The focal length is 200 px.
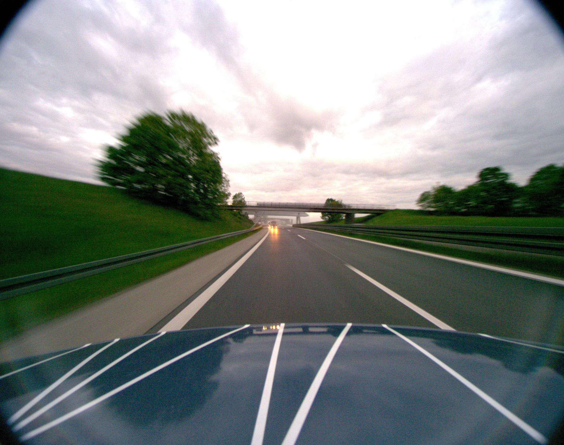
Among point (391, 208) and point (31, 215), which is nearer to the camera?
point (31, 215)

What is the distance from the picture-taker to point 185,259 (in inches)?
358

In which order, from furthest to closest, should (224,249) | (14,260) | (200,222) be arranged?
(200,222) > (224,249) > (14,260)

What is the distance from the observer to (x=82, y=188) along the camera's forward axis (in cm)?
1527

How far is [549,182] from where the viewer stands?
5216 centimetres

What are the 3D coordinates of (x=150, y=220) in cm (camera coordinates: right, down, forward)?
(-1051, -37, 1564)

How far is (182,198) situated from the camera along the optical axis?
87.4 feet

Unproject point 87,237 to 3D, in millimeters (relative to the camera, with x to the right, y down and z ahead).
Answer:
(-8843, 590, 8934)

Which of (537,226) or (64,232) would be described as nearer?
(64,232)

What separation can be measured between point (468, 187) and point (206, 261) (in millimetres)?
69152

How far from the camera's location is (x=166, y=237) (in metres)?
13.9

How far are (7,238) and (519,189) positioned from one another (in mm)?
81618

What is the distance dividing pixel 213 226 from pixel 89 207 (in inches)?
532

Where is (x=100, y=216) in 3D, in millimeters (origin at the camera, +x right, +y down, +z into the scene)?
(-11029, -501, 11946)

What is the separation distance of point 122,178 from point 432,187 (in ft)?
221

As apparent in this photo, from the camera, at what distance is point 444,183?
5308 centimetres

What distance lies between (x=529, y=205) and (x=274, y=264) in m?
73.3

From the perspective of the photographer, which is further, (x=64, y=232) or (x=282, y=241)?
(x=282, y=241)

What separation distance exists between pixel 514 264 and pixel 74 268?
15.2 meters

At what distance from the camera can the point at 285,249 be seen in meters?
12.1

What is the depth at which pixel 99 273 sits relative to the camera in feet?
15.4

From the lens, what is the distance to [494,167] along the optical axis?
50617 millimetres

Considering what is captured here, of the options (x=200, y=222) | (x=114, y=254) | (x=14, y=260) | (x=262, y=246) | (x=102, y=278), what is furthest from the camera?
(x=200, y=222)
